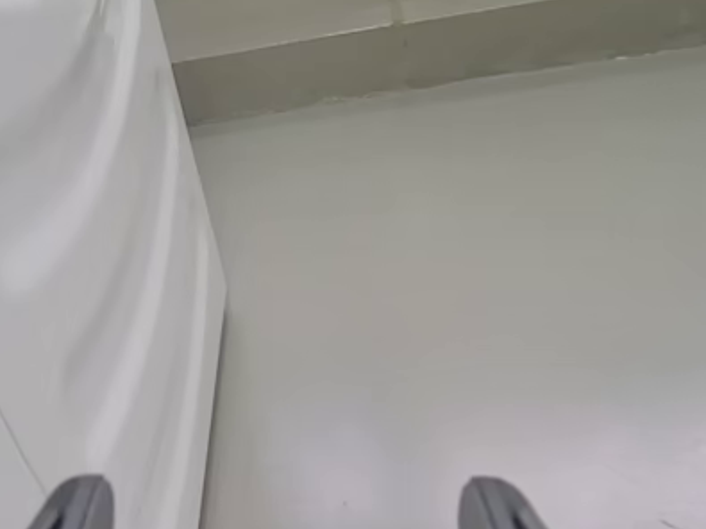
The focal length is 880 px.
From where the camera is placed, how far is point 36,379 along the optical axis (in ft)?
1.07

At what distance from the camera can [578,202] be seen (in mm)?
834

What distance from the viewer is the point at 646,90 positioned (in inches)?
38.89

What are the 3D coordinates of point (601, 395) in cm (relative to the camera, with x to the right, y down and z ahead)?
(17.1, 9.3, 62.6)

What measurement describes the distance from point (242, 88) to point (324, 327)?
434 millimetres

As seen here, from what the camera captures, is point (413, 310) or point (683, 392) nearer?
point (683, 392)

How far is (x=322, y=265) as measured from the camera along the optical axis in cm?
80.4

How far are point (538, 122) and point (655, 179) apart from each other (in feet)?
0.52

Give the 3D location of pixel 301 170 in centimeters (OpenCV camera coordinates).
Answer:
(-5.8, -9.5, 95.3)

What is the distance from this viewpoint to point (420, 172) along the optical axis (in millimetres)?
918

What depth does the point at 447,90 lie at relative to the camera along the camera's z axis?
107.1 centimetres

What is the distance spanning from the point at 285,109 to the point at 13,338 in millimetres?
797

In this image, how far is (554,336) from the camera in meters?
0.69

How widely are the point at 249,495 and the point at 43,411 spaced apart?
0.918 feet

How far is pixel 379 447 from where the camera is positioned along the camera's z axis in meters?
0.61

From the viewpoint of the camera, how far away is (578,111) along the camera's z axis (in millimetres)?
971

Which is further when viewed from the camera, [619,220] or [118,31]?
[619,220]

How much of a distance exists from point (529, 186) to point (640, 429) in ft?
1.07

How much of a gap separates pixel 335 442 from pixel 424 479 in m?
0.07

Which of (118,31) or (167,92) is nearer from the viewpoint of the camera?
(118,31)

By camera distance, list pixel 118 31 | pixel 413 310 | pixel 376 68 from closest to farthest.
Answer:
1. pixel 118 31
2. pixel 413 310
3. pixel 376 68

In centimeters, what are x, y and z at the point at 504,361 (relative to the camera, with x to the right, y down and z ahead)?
(11.1, 7.4, 66.8)

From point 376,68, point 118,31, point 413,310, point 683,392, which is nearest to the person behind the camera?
point 118,31
